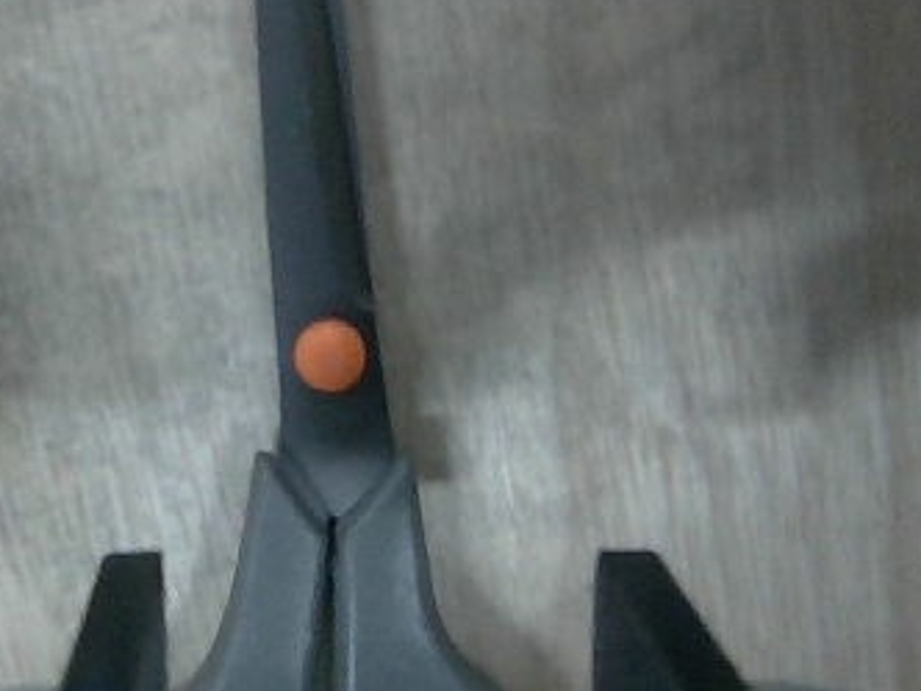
In the gripper's own coordinates, how far up or down is the scissors seen at (323, 462) from its approach axis? No need to be exact. Use a full sentence.
Answer:
To line the gripper up with the scissors seen at (323, 462) in its own frame, it must move 1 centimetre up.
Depth reading at the scissors seen at (323, 462)? No need to be exact. Use a full sentence.
Answer:
Measured from the camera, the scissors seen at (323, 462) is 18 centimetres away.
